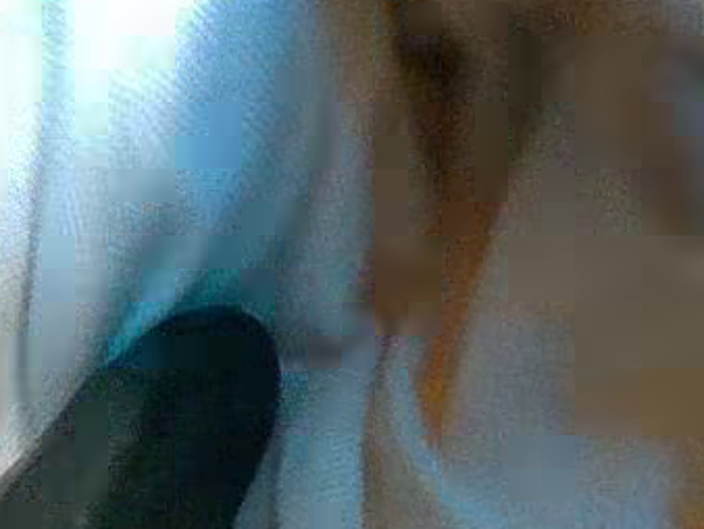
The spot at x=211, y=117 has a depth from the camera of 0.082 meters.
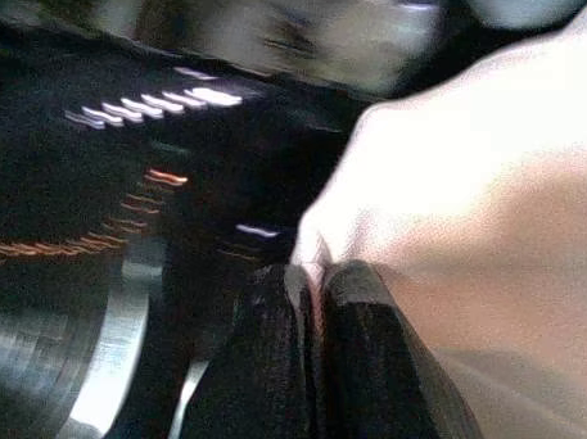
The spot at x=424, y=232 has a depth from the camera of 0.103 meters.
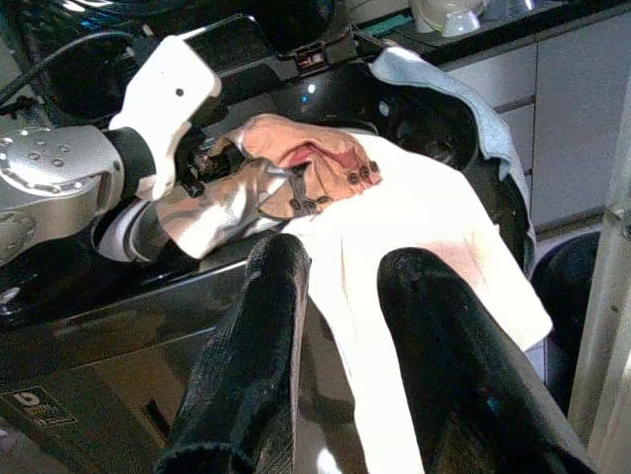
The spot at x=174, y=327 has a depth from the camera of 0.385 meters.
